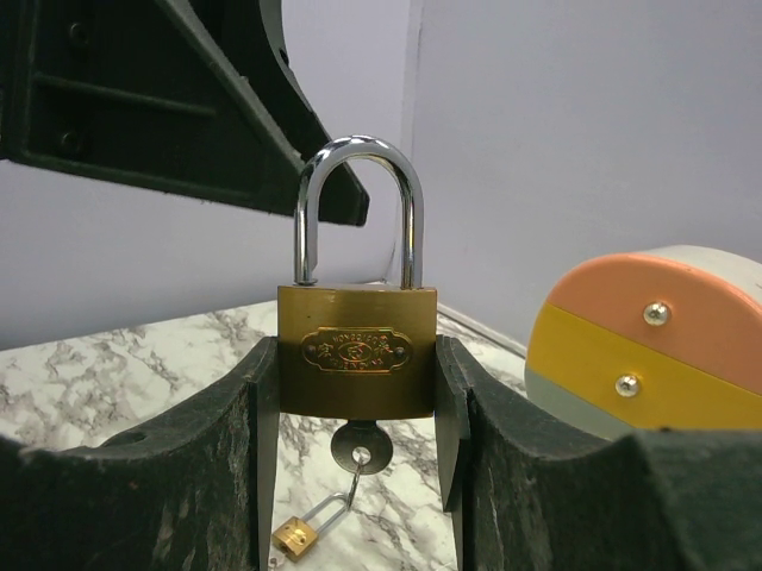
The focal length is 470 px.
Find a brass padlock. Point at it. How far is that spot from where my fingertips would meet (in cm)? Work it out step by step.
Where the fingertips would meet: at (361, 345), depth: about 14.9 cm
Brass padlock: at (355, 344), depth: about 13.5 cm
Ahead = object depth - fingertip depth = 13.5 - 14.9 = -1.4 cm
Right of the fingertips: about -0.1 cm
Down from the fingertips: about -0.2 cm
Total distance = sqrt(ahead^2 + right^2 + down^2) = sqrt((-1.4)^2 + (-0.1)^2 + (-0.2)^2) = 1.4 cm
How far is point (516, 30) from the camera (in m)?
0.73
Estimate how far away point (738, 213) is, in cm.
54.7
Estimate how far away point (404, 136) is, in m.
0.93
